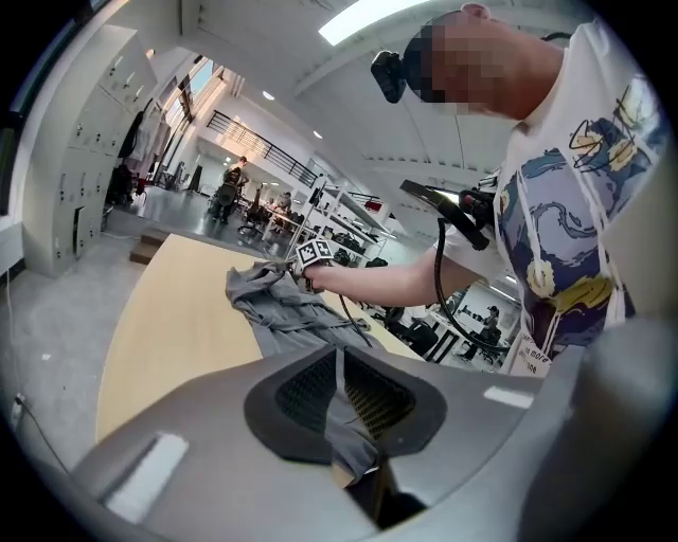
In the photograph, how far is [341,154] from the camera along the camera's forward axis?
2690 millimetres

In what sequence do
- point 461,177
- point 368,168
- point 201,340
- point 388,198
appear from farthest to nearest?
point 388,198
point 368,168
point 461,177
point 201,340

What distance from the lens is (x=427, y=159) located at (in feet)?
6.61

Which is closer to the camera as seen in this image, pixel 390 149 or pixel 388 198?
pixel 390 149

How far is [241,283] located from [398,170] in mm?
2953

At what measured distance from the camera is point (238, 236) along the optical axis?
295.5cm

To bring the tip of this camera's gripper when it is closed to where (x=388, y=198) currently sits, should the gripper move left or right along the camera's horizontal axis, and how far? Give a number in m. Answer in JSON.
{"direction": "right", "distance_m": 1.364}

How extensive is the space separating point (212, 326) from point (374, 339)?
564 mm

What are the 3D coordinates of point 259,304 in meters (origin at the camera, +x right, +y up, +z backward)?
(-0.245, -0.118, -0.469)

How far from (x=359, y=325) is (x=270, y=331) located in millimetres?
428

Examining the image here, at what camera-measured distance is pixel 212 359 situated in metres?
0.24

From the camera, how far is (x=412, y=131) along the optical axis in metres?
1.65

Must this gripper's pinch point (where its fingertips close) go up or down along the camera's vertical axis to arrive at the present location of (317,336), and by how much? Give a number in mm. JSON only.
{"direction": "down", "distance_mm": 165}

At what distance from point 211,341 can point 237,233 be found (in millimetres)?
3541

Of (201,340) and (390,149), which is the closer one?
(201,340)

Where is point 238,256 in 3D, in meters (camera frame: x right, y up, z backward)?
(-0.524, 0.056, -0.779)

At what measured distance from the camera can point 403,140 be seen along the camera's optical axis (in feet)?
6.28

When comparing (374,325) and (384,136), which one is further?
(384,136)

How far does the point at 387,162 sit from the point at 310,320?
124.24 inches

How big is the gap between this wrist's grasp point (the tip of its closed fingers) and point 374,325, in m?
0.77

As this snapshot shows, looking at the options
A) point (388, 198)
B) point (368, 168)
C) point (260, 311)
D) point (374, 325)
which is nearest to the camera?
point (260, 311)

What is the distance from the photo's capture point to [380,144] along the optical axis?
2271 mm

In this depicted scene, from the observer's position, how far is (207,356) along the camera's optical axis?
23.5 centimetres

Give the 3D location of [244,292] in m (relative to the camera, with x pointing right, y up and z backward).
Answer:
(-0.295, -0.082, -0.466)

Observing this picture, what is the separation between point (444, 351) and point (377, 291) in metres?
2.91

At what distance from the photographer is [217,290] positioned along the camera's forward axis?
436 mm

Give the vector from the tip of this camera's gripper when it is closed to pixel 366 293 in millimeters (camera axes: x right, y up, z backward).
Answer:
(64, -12, -276)
